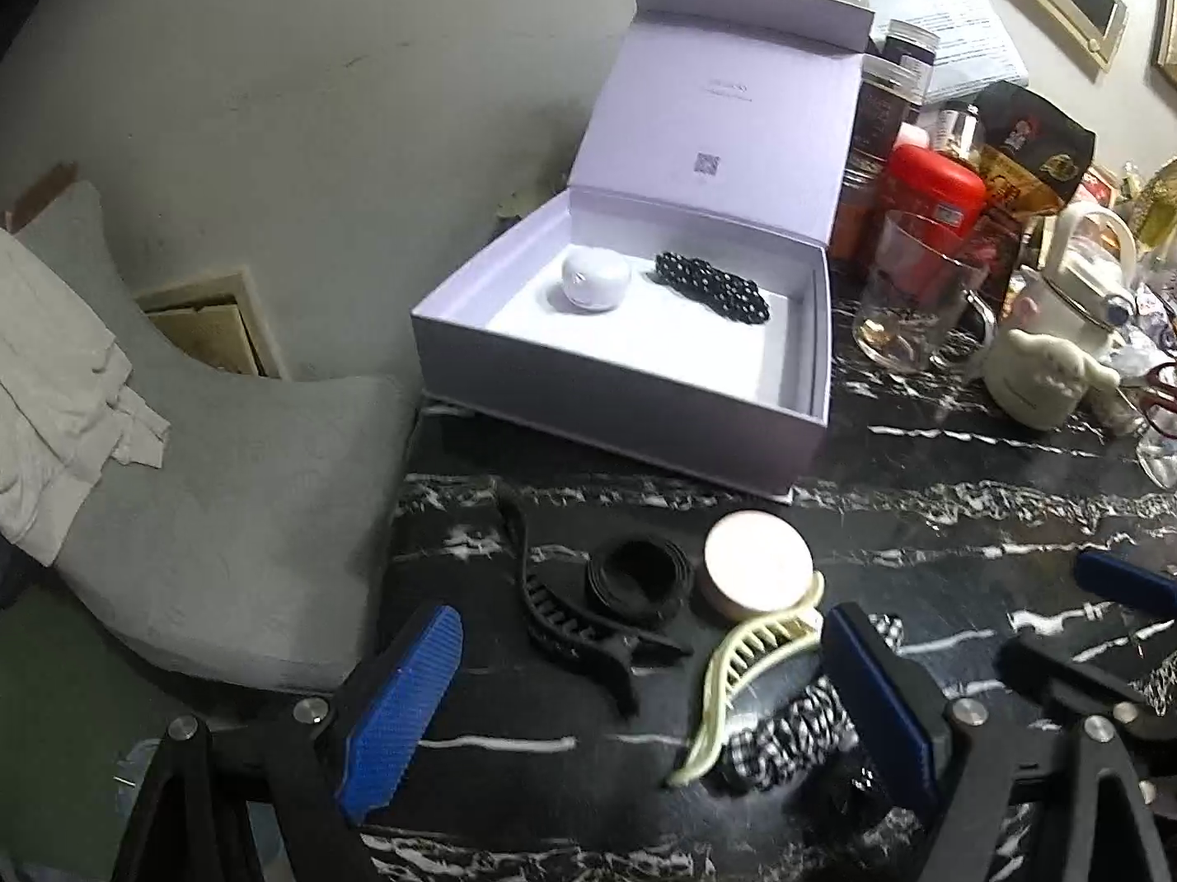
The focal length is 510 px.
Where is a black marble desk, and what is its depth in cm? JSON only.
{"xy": [946, 504], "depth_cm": 28.2}
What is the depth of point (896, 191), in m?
0.39
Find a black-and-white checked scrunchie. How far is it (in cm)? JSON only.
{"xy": [790, 737], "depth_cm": 15.8}
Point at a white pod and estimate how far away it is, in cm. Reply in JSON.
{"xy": [597, 283], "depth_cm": 33.6}
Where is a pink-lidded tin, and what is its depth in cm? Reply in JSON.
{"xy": [757, 560], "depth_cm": 21.8}
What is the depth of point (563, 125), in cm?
50.1
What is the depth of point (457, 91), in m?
0.45
